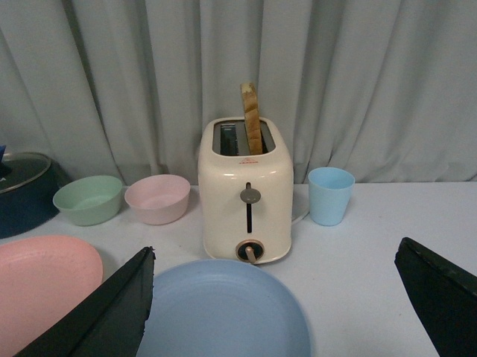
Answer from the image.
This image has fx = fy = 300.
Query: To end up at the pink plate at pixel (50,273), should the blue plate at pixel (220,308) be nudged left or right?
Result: Left
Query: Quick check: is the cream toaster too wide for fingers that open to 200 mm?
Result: No
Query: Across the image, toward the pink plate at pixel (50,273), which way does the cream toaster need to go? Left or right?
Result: Left
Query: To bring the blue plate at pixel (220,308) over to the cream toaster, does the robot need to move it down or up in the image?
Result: Up
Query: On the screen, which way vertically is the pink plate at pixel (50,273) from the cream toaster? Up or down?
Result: Down
